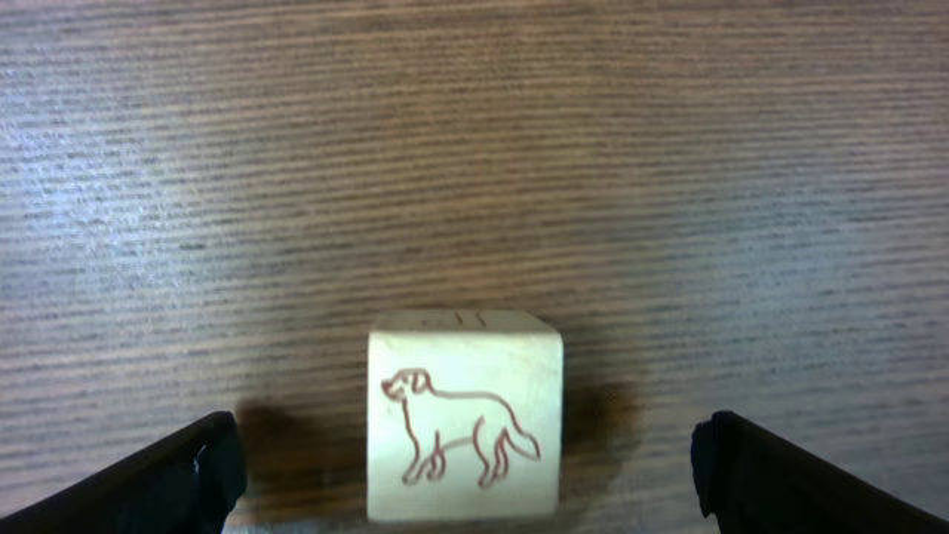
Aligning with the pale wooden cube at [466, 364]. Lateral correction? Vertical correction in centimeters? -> Left by 0.0 centimeters / up by 2.6 centimeters
